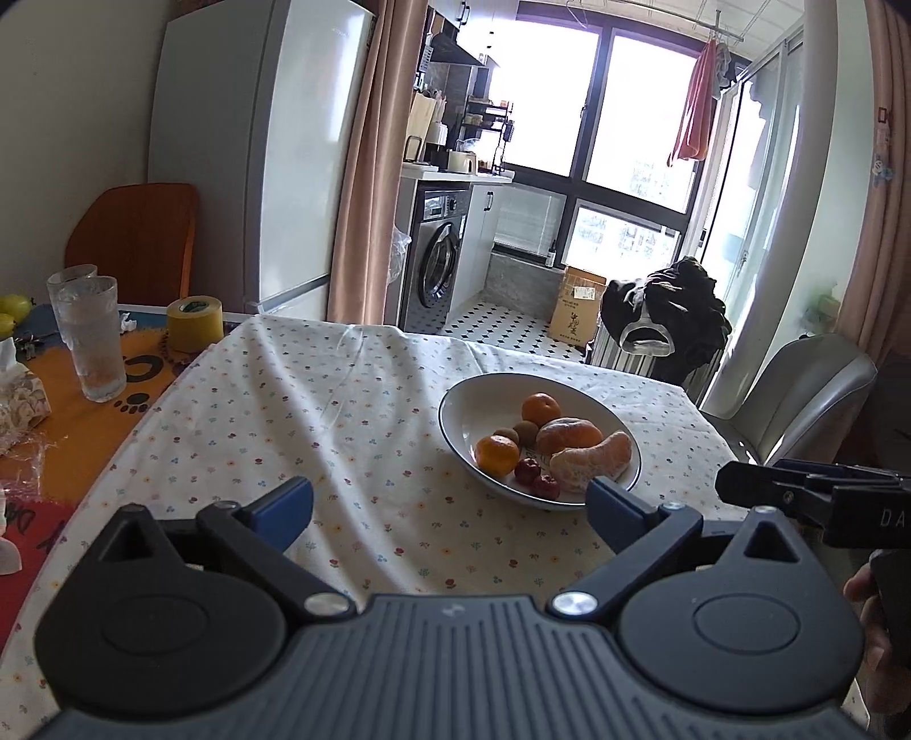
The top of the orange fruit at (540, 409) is 4.4 centimetres above the table.
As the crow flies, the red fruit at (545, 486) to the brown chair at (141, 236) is 113.0 centimetres.
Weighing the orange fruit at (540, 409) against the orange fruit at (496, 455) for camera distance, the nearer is the orange fruit at (496, 455).
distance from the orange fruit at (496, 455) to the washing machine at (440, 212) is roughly 166.9 centimetres
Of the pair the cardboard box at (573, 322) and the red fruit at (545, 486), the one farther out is the cardboard box.
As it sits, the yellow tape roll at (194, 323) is 4.5 centimetres tall.
